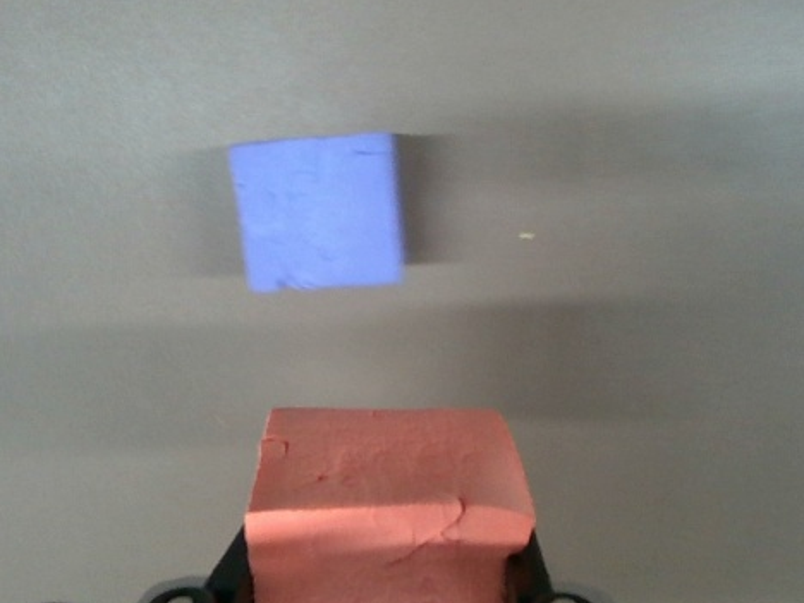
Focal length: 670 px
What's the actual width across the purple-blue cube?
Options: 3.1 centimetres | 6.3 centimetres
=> 6.3 centimetres
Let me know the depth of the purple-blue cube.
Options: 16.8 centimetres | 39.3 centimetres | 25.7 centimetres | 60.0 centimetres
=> 25.7 centimetres
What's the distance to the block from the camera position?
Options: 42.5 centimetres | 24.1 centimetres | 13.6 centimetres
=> 13.6 centimetres
